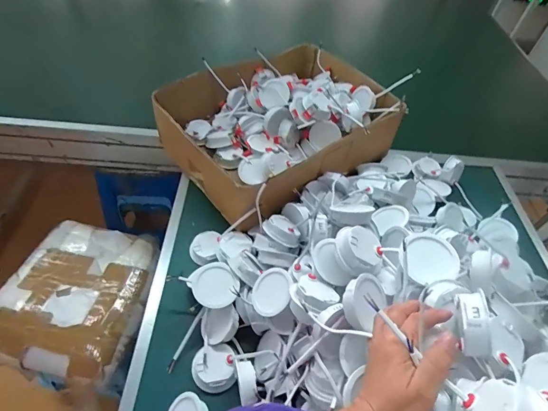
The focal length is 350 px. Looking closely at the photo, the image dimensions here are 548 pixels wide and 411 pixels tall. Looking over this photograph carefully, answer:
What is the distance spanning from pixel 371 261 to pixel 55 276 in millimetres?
741

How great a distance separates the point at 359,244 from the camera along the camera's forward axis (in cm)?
47.7

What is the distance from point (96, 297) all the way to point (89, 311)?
0.04m

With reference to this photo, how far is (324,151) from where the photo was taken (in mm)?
665

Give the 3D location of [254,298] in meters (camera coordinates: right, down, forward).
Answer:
(-0.030, 0.145, 0.543)

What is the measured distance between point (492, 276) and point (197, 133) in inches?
25.49

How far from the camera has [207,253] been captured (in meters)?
0.65

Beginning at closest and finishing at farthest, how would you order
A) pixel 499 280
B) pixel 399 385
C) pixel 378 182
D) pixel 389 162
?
1. pixel 399 385
2. pixel 499 280
3. pixel 378 182
4. pixel 389 162

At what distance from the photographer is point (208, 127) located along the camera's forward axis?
2.771 ft

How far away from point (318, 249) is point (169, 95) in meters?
0.52

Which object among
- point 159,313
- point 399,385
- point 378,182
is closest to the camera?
point 399,385

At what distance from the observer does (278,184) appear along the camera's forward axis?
2.096 feet

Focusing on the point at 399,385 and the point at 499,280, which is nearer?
the point at 399,385

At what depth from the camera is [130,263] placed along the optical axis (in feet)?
2.88

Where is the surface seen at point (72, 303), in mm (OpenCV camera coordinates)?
(-459, 223, 792)

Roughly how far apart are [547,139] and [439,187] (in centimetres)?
68.1

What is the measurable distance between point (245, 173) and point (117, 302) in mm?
425

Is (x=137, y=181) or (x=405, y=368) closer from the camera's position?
(x=405, y=368)

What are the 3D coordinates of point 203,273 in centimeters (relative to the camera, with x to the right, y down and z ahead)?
(-11.4, 11.0, 56.2)

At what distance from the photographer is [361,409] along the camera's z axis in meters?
0.32

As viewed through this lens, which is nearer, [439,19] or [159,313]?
[159,313]

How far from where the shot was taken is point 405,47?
1.84 metres

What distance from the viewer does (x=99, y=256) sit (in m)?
0.88
